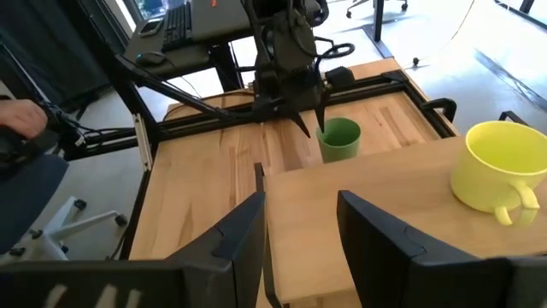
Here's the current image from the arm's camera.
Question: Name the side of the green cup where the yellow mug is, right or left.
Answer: right

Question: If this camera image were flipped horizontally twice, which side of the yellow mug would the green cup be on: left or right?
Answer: left

